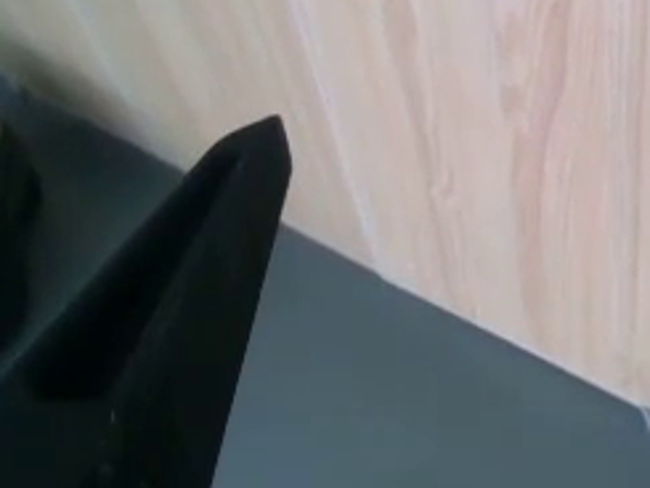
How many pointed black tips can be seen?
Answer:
One
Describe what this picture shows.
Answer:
A black, pointed gripper finger extends over a plain dark grey area beside a pale surface with a wood-grain pattern.
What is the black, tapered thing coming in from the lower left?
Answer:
A gripper finger
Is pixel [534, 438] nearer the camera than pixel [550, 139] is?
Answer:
No
